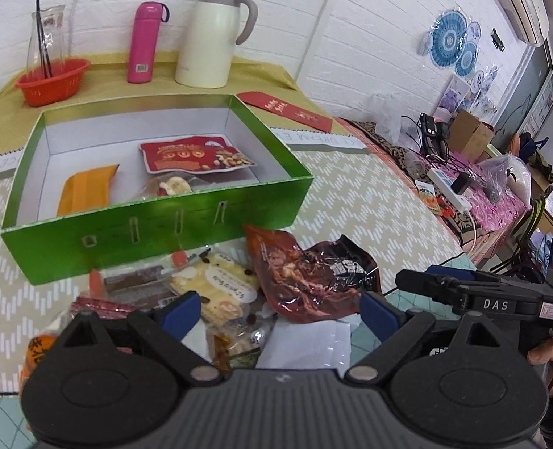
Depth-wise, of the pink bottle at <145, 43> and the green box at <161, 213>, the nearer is the green box.
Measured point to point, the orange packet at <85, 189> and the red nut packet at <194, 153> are 13.2 cm apart.
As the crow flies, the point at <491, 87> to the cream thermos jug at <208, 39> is 178.2 cm.
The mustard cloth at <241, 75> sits 65.4 cm from the camera.
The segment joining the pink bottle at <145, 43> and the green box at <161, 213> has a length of 50.9 cm.
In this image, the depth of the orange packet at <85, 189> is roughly 21.0 cm.
